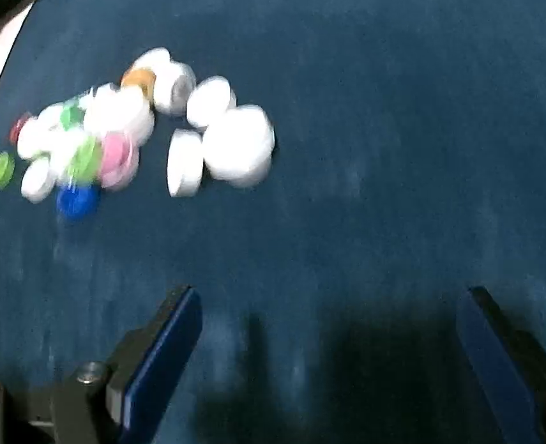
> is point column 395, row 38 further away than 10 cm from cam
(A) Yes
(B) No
A
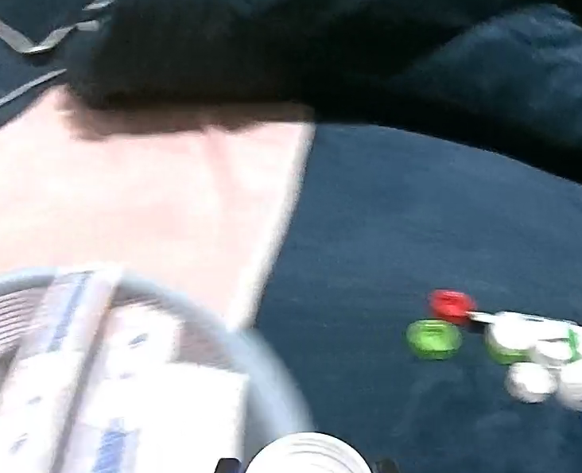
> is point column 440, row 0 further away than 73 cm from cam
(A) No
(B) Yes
A
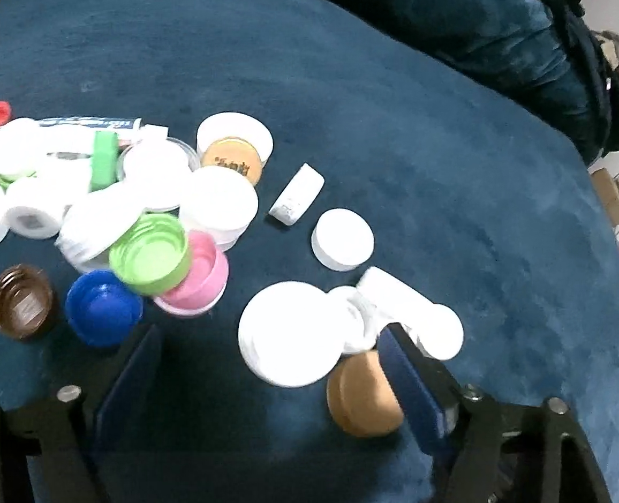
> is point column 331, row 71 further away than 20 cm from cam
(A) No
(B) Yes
B
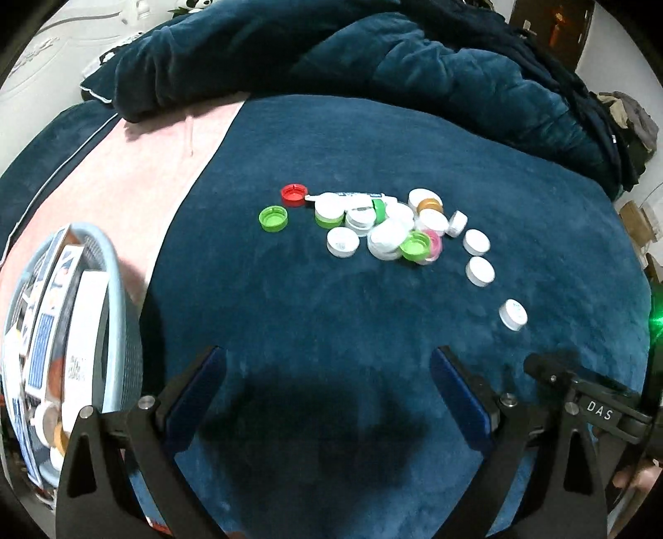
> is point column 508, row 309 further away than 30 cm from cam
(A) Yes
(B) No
B
